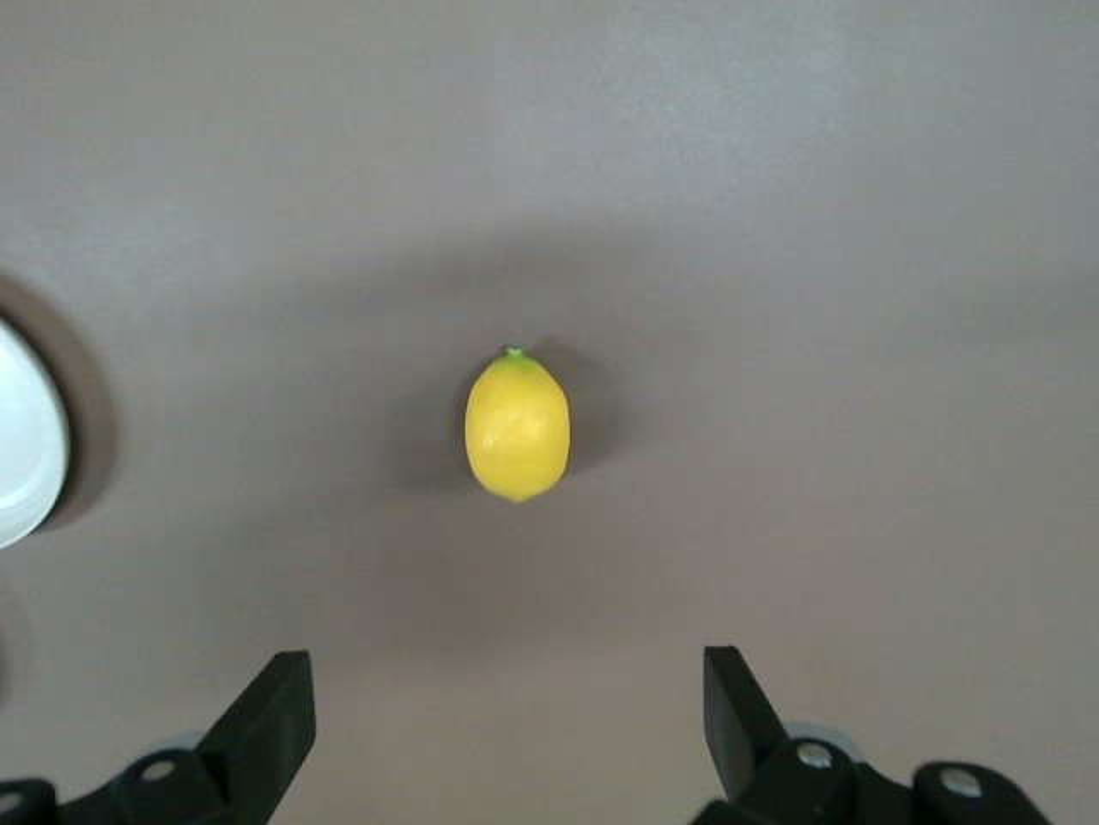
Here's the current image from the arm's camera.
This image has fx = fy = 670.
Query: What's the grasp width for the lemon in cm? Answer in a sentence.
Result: From the image, the width of the lemon is estimated at 5.9 cm.
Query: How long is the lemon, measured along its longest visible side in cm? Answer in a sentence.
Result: The object referred to as the lemon is roughly 9.0 cm long.
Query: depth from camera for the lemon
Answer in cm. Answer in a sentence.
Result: The photo places the lemon at a depth of 36.7 cm.
